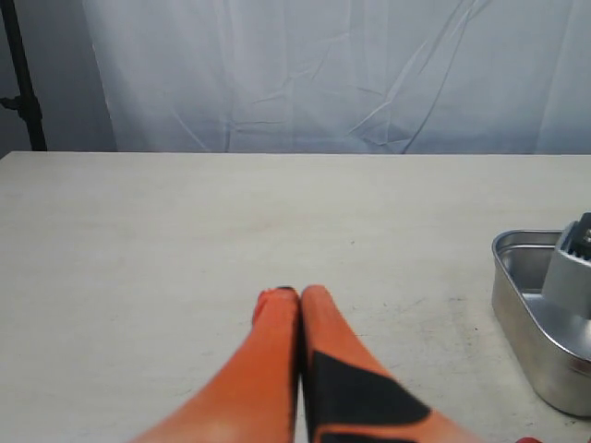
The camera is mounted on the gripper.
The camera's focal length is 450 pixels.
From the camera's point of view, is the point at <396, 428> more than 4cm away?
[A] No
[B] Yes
B
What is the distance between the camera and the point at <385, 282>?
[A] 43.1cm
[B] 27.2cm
A
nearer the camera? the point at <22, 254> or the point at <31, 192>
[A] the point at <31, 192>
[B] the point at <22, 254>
B
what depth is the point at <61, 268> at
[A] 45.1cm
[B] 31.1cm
A
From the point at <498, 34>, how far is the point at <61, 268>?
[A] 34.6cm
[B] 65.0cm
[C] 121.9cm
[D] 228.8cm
B
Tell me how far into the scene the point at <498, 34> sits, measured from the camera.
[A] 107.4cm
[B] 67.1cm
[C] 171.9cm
B
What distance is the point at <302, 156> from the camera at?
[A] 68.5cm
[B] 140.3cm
A
